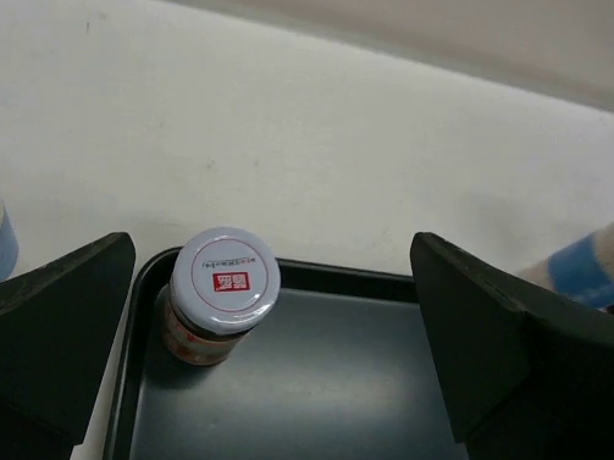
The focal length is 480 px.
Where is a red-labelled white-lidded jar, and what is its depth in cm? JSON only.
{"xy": [225, 284], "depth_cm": 26.7}
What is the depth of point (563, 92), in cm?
68.0
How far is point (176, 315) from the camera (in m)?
0.273
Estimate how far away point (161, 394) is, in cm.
31.4
